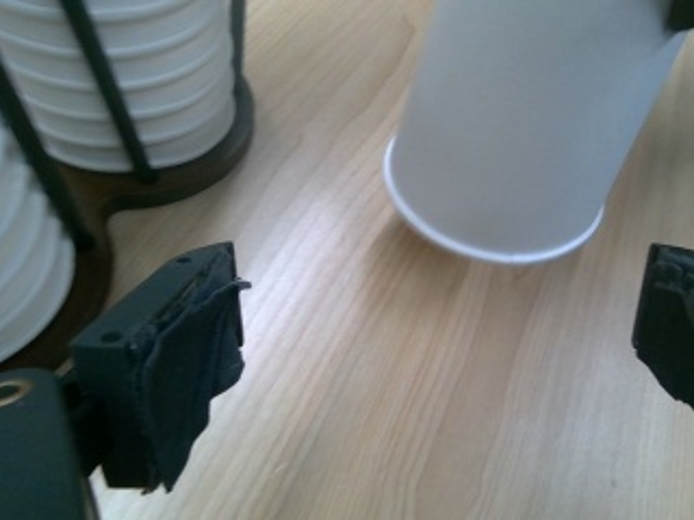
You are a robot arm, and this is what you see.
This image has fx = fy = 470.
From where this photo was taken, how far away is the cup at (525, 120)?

Approx. 13.8 centimetres.

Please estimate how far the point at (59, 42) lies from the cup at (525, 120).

Approx. 14.4 centimetres.

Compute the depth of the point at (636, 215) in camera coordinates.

Approx. 25.5 centimetres.

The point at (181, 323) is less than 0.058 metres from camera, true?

Nope.

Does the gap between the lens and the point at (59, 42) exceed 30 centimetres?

Nope.

